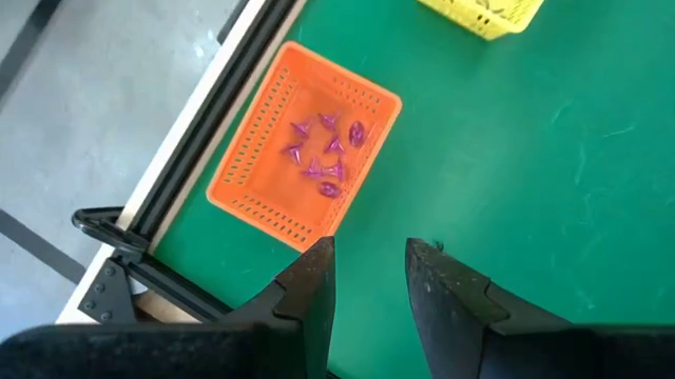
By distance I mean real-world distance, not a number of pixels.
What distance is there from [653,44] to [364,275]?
359 mm

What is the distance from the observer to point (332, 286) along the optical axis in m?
0.088

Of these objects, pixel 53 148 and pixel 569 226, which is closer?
pixel 569 226

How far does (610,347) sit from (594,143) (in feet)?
1.229

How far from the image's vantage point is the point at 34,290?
4.011ft

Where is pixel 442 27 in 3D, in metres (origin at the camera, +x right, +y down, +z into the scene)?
(0.101, -0.165, 0.337)

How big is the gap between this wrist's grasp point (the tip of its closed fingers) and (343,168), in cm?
23.2

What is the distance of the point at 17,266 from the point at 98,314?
4.218 feet

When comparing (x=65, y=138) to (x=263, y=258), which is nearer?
(x=263, y=258)

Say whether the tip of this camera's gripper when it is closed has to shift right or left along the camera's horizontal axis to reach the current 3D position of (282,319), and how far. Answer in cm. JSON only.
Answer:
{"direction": "left", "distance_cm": 2.0}

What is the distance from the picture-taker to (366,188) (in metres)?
0.344

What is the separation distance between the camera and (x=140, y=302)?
1.154 ft

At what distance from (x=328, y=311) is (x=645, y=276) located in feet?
1.292

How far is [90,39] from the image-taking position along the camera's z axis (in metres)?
1.198

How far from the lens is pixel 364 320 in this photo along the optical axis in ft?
1.134

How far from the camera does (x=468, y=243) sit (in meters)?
0.339

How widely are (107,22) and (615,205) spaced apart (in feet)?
4.988

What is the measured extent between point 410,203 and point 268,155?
0.492 ft

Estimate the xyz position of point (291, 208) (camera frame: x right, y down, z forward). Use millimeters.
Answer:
(-49, 16, 342)

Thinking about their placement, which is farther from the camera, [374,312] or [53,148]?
[53,148]

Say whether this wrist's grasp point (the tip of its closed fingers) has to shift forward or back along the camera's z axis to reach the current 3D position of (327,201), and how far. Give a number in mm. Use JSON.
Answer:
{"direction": "forward", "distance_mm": 230}

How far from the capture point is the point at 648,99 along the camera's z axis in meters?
0.329

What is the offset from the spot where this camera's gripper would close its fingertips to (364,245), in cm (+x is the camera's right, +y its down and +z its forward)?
(1.4, 3.4, 23.5)

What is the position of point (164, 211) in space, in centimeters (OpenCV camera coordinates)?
(-18.1, 1.8, 35.0)

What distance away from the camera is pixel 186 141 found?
0.339m
